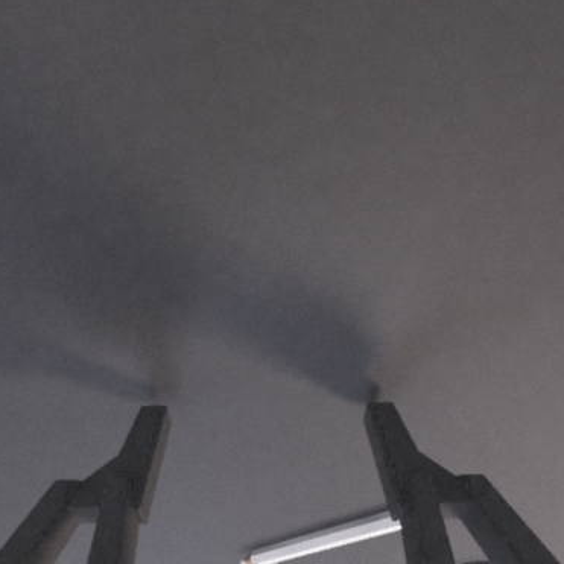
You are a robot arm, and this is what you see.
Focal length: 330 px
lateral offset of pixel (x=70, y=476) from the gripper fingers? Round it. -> left by 4 in
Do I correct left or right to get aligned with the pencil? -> right
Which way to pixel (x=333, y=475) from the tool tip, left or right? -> right
